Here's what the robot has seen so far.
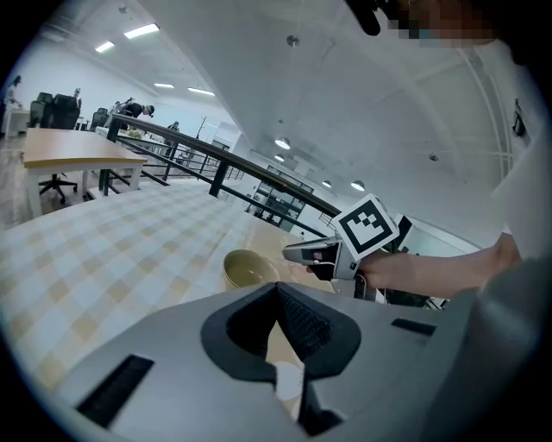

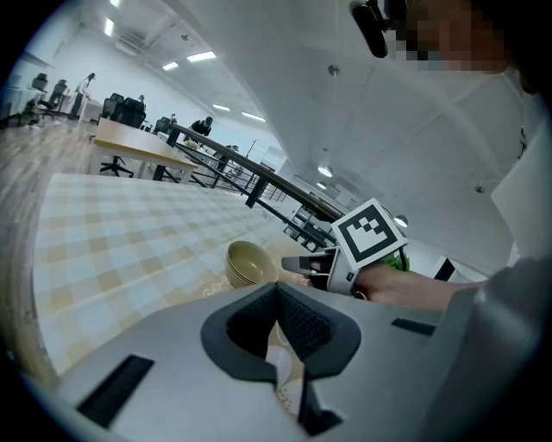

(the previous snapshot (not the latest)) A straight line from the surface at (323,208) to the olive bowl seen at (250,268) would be 77.4 cm long.
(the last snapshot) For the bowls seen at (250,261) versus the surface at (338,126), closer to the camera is the bowls seen at (250,261).
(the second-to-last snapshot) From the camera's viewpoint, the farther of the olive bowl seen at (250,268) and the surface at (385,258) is the olive bowl seen at (250,268).
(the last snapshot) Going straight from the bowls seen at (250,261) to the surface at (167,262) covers 17.2 cm.
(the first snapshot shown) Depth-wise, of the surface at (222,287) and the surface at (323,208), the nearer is the surface at (222,287).
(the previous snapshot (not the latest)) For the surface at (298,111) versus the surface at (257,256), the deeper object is the surface at (298,111).
